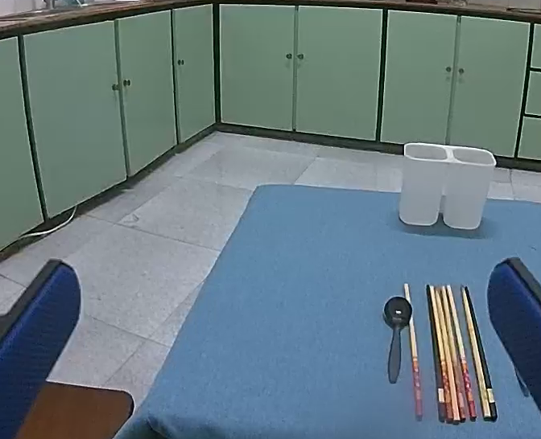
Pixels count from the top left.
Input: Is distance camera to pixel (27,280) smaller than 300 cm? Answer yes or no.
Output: Yes
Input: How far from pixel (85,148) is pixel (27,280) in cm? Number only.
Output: 61
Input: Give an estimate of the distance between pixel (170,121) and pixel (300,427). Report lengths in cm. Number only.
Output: 209
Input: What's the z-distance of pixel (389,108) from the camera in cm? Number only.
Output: 244
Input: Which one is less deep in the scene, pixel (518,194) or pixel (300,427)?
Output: pixel (300,427)
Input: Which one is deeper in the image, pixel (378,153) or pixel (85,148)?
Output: pixel (378,153)
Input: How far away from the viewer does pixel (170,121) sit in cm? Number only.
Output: 237
